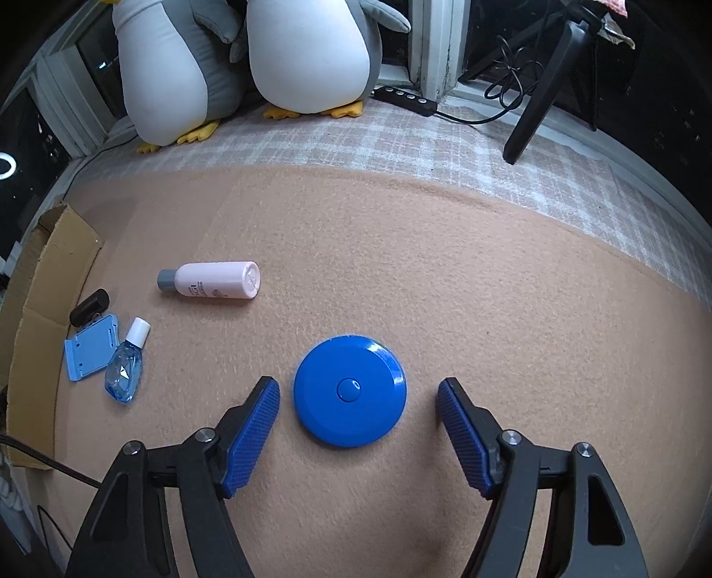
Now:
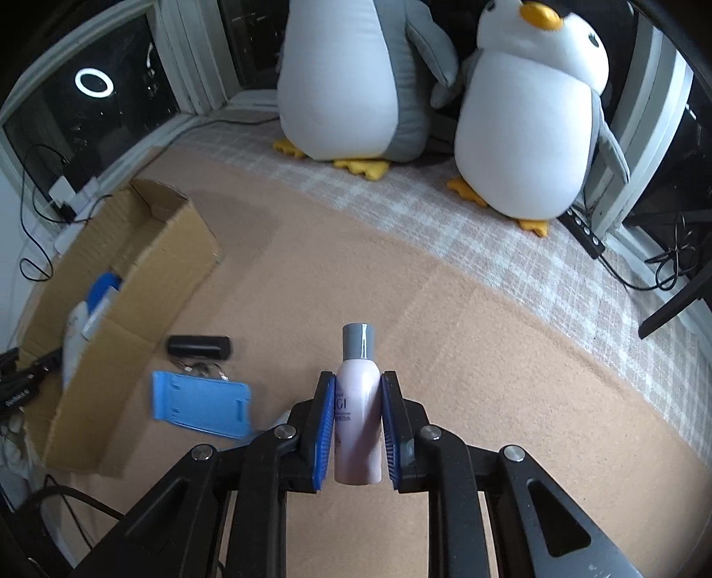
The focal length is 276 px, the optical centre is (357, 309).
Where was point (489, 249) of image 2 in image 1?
[297, 142]
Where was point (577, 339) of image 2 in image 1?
[406, 174]
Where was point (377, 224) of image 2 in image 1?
[203, 167]
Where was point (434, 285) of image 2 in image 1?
[242, 185]
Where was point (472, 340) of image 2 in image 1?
[275, 209]
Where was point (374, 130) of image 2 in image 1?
[192, 101]
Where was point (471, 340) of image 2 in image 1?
[274, 209]
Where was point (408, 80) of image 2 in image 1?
[207, 53]
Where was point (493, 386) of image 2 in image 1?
[300, 236]
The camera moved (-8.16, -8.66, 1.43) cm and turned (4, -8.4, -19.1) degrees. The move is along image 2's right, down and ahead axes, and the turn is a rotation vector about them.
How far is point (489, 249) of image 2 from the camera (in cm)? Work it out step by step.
In image 1: (297, 142)
Lens distortion: too large to triangulate
Depth ~ 20.2 cm
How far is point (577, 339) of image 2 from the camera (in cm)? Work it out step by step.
In image 1: (406, 174)
Lens distortion: too large to triangulate
Depth ~ 16.2 cm
